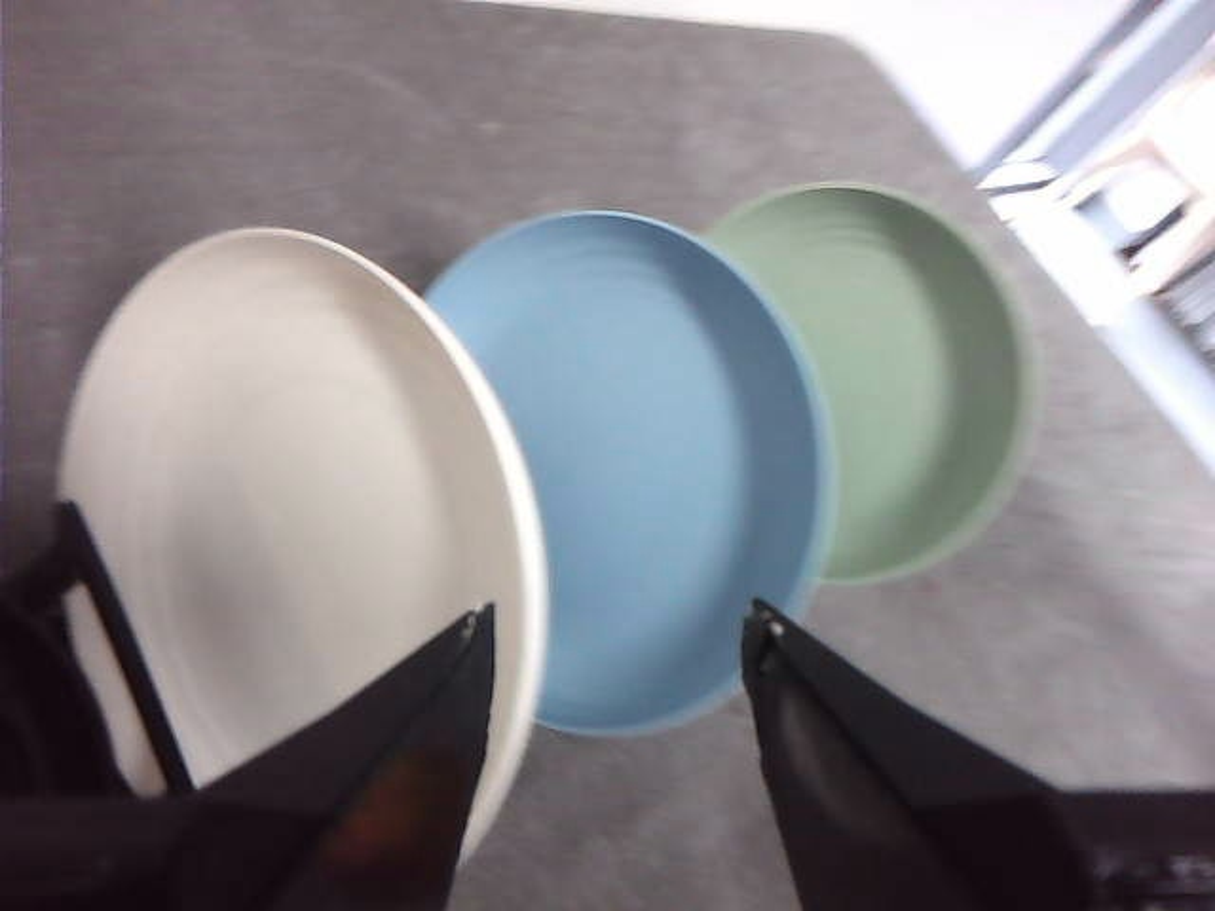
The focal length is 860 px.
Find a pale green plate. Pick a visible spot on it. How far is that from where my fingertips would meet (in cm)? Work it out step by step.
Where the fingertips would meet: pixel (621, 630), depth ≈ 13.3 cm
Pale green plate: pixel (908, 327), depth ≈ 42.3 cm
Forward = object depth - fingertip depth = 42.3 - 13.3 = 29.0 cm
Right of the fingertips ≈ 14.0 cm
Down from the fingertips ≈ -9.0 cm
Distance = sqrt(forward^2 + right^2 + down^2) = sqrt(29.0^2 + 14.0^2 + (-9.0)^2) = 33.4 cm
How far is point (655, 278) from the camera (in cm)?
33.5
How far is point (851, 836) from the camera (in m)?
0.091
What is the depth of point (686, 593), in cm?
32.5
